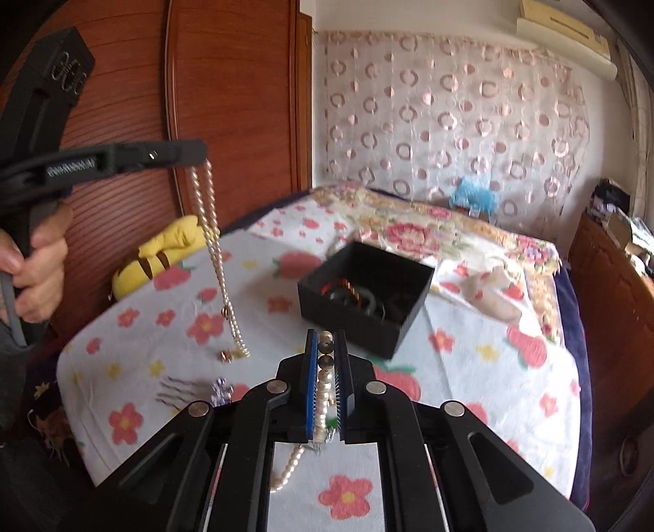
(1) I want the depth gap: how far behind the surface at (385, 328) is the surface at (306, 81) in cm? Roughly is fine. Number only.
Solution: 152
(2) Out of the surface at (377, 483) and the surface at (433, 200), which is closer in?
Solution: surface at (377, 483)
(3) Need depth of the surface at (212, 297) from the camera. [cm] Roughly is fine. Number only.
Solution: 35
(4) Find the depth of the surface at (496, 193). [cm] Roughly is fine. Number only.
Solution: 156
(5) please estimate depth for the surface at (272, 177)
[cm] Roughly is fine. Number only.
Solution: 122
